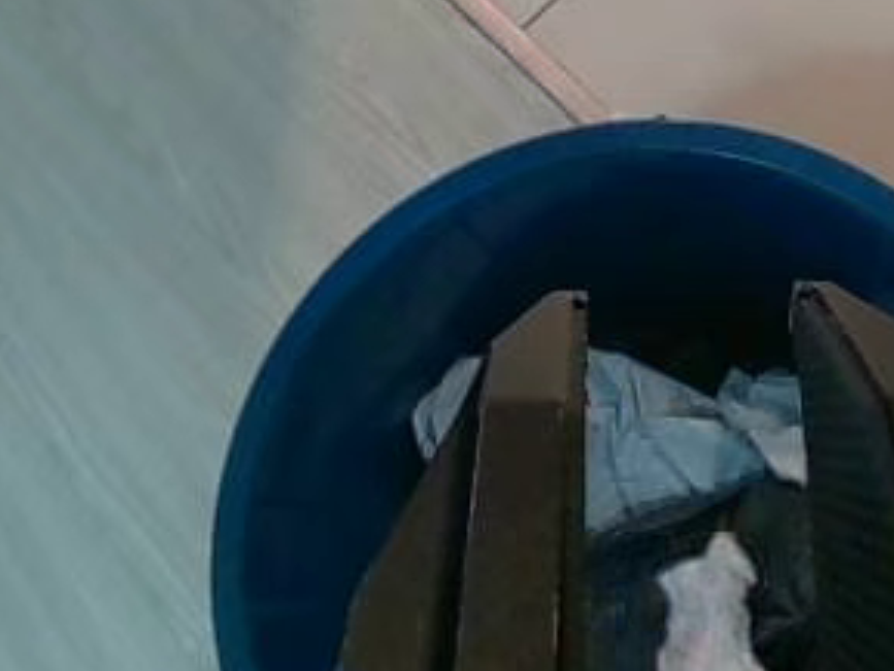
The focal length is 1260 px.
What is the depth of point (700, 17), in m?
0.790
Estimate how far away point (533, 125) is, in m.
0.789
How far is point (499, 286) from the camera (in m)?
0.518
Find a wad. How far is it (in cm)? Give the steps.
Position in the image: (706, 647)
Edges: (656, 665), (754, 650)
Apparent span = √((754 − 656)² + (665 − 650)²) = 99 px
Actual span ≈ 3.5 cm
Distance = focal length × actual span ÷ apparent span = 1260 × 3.5 ÷ 99 = 44.5 cm
